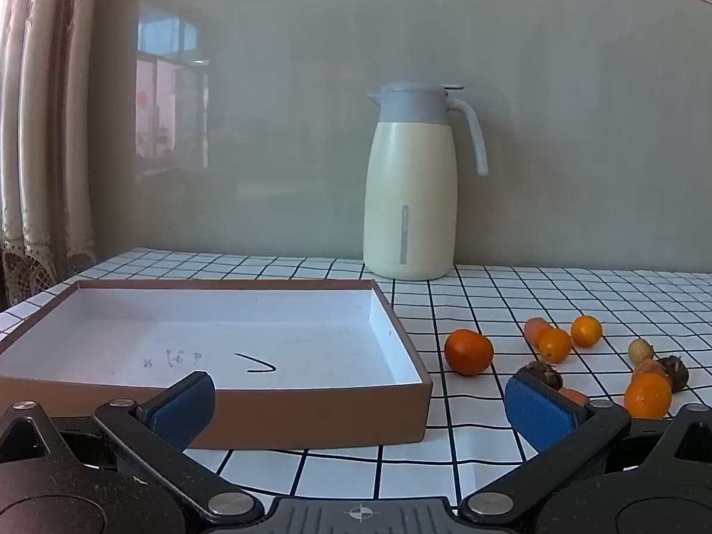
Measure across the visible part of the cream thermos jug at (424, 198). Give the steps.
Actual size ≈ 27.1 cm
Opposite edges: (422, 279), (429, 84)
Size in the image = √((429 - 422)² + (279 - 84)²) = 195 px
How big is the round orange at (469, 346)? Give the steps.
Actual size ≈ 3.7 cm
Opposite edges: (459, 373), (476, 332)
Size in the image = √((476 - 459)² + (373 - 332)²) = 44 px
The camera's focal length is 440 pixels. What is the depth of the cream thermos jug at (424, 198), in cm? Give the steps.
Distance from the camera = focal length × actual size / size in the image = 440 × 27.1 / 195 = 61.1 cm
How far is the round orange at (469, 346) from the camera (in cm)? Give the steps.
Distance from the camera = focal length × actual size / size in the image = 440 × 3.7 / 44 = 37.0 cm
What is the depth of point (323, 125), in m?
0.694
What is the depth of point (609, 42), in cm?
60.7
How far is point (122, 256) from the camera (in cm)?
70.6
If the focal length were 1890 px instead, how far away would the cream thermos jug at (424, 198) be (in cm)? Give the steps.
Distance from the camera = focal length × actual size / size in the image = 1890 × 27.1 / 195 = 262.7 cm
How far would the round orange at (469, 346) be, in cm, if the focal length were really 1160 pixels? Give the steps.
Distance from the camera = focal length × actual size / size in the image = 1160 × 3.7 / 44 = 97.5 cm
